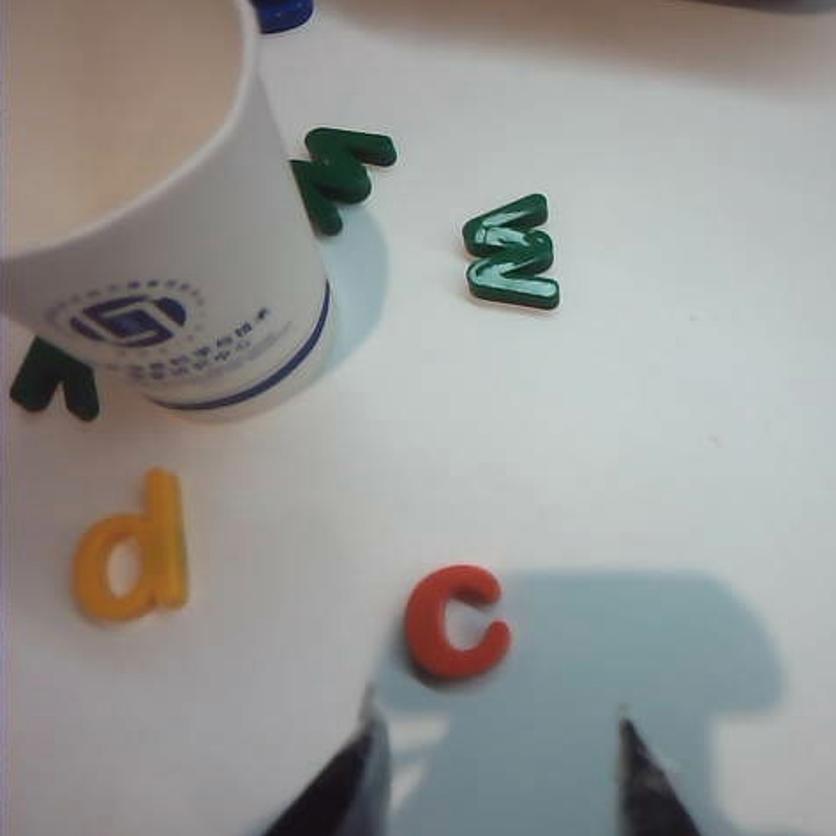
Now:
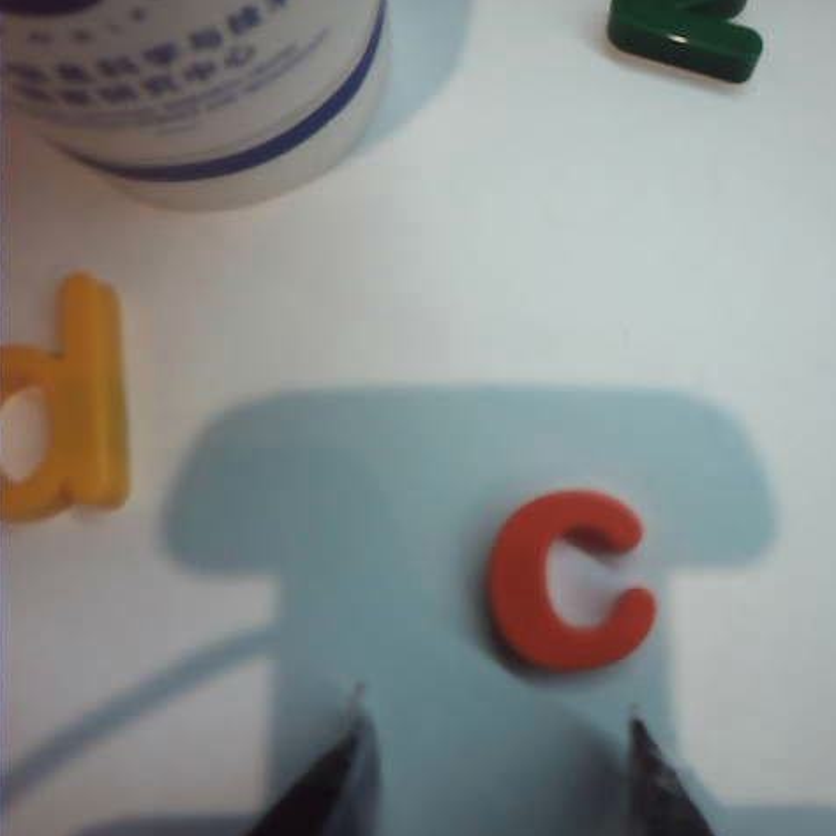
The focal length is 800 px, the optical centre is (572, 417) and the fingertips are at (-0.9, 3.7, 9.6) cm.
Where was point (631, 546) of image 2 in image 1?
[495, 598]
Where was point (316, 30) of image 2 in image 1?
[284, 323]
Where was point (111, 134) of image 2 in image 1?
[175, 389]
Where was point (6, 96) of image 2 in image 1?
[122, 377]
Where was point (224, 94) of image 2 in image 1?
[236, 363]
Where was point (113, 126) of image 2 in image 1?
[176, 386]
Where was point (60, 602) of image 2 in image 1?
[150, 669]
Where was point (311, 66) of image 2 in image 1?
[284, 340]
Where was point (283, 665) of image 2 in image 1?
[288, 694]
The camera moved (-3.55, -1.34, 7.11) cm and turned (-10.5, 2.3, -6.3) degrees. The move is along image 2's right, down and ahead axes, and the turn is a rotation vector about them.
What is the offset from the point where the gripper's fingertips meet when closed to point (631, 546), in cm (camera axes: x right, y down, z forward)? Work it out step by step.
Match in image 1: (495, 598)
Lens distortion: small
With the camera's turn undone = (495, 598) rotated by (10.5, -2.3, 6.3) degrees = (453, 438)
Disparity in x = 453 - 631 = -178 px
Pixels from centre = 453 - 572 = -119 px
Depth = (focal length * move right - pixels from centre * move ahead) / disparity = (800 * (-3.55) - (-119) * 7.11) / (-178) = (-2840 - (-846.09)) / (-178) = -1993.91 / (-178) = 11.2 cm
Right of the camera = (x - centre x) * depth / focal length = (631 - 572) * 11.2 / 800 = 0.8 cm
Down from the camera = (y - centre y) * depth / focal length = (546 - 417) * 11.2 / 800 = 1.8 cm
From the fingertips = (right, down, depth) - fingertips = (0.8, 1.8, 11.2) - (-0.9, 3.7, 9.6) = (1.7, -1.9, 1.6) cm
If I closed now, would that point be between the fingertips? no
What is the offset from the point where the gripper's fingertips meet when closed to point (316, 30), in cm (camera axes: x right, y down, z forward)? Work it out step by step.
Match in image 1: (284, 323)
Lens distortion: small
With the camera's turn undone = (284, 323) rotated by (10.5, -2.3, 6.3) degrees = (255, 131)
Disparity in y = 131 - 30 = 101 px
Pixels from centre = 131 - 417 = -286 px
Depth = (focal length * move down - pixels from centre * move ahead) / disparity = (800 * (-1.34) - (-286) * 7.11) / 101 = (-1072 - (-2033.46)) / 101 = 961.46 / 101 = 9.5 cm
Right of the camera = (x - centre x) * depth / focal length = (316 - 572) * 9.5 / 800 = -3.0 cm
Down from the camera = (y - centre y) * depth / focal length = (30 - 417) * 9.5 / 800 = -4.6 cm
From the fingertips = (right, down, depth) - fingertips = (-3.0, -4.6, 9.5) - (-0.9, 3.7, 9.6) = (-2.1, -8.3, -0.1) cm
If I closed now, would that point be between the fingertips? no
